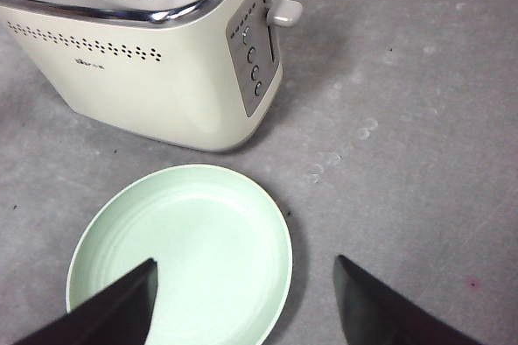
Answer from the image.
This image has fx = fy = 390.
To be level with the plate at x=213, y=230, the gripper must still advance 23.0cm.
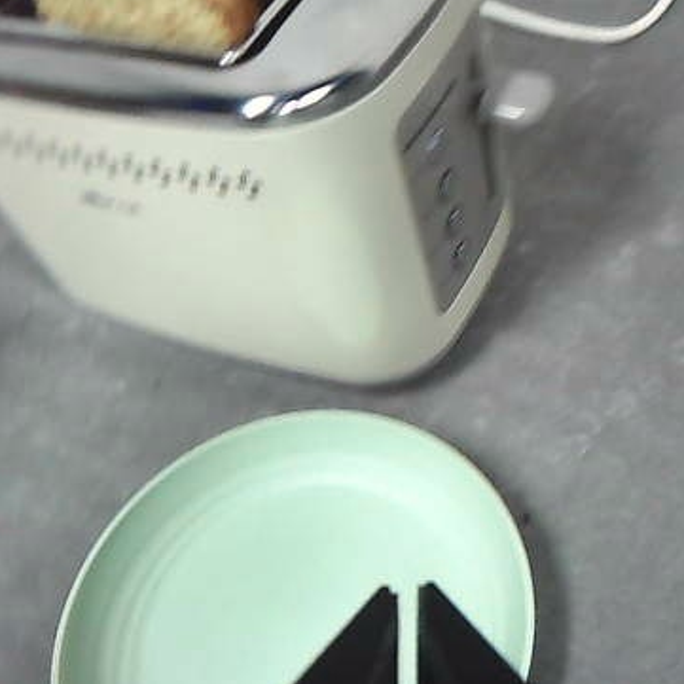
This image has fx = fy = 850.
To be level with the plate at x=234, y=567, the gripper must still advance 23.3cm.
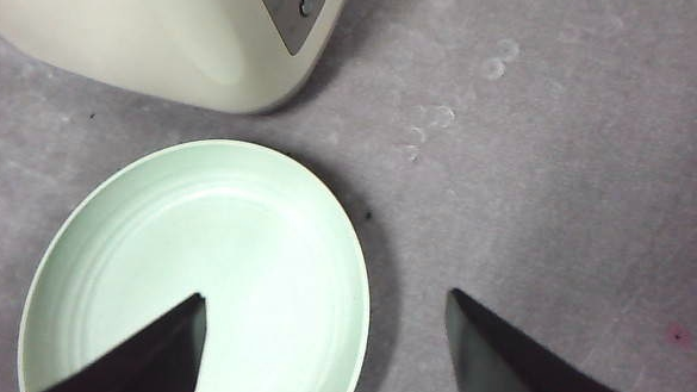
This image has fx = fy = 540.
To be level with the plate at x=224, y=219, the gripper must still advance 19.3cm.
